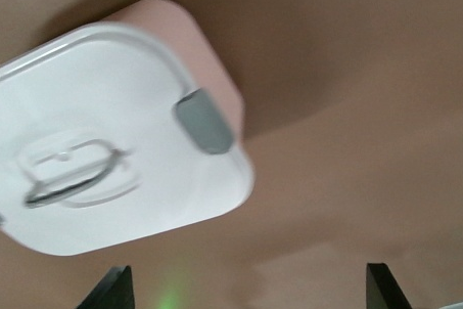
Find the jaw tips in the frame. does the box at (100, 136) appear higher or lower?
higher
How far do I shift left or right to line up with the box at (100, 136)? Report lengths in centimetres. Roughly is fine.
16cm left
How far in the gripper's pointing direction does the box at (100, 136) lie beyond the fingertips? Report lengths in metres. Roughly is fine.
approx. 0.22m
